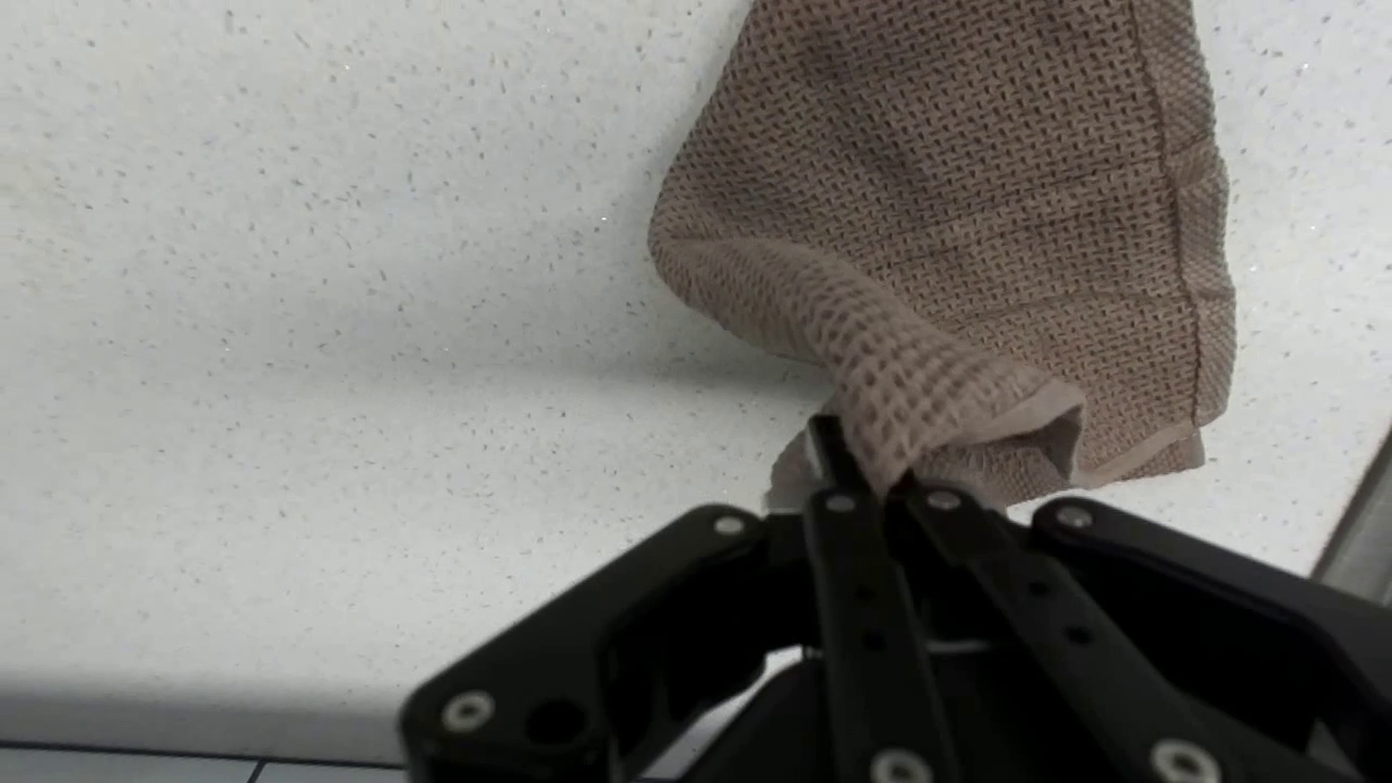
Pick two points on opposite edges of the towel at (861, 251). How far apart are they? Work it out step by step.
True span ~ 19.9 cm
Edge pixels: (651, 251), (1221, 251)
Apparent span = 1221 - 651 = 570 px
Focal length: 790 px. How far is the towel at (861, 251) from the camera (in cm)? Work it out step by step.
Depth = focal length * true span / apparent span = 790 * 19.9 / 570 = 27.6 cm
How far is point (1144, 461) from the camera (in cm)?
30.5
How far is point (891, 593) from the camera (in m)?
0.096
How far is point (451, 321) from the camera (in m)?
0.334
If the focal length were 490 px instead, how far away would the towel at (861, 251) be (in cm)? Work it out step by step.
Depth = focal length * true span / apparent span = 490 * 19.9 / 570 = 17.1 cm
